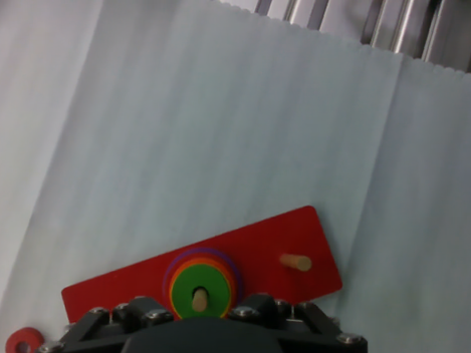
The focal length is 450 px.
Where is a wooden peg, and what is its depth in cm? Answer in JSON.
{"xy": [293, 261], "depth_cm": 25.7}
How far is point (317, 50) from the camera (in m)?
0.332
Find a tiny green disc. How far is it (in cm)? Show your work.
Position in the image: (202, 276)
Edge pixels: (171, 290), (230, 290)
Apparent size = 230 − 171 = 59 px
Real size ≈ 3.5 cm
Distance = focal length × real size ÷ apparent size = 450 × 3.5 ÷ 59 = 26.7 cm
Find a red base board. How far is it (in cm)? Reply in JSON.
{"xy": [289, 234], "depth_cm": 30.5}
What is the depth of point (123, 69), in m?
0.329
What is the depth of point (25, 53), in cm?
32.9
